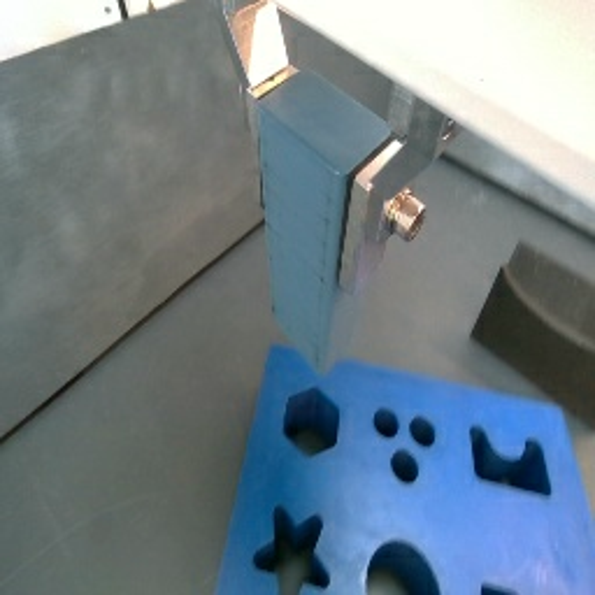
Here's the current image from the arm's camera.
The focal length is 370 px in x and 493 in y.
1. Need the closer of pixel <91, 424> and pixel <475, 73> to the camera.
pixel <475, 73>
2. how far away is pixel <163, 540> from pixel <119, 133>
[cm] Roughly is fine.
29
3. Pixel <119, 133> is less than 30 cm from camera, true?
no
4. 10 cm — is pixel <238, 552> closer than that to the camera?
no
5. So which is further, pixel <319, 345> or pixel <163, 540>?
pixel <163, 540>
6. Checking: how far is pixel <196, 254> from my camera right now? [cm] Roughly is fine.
41
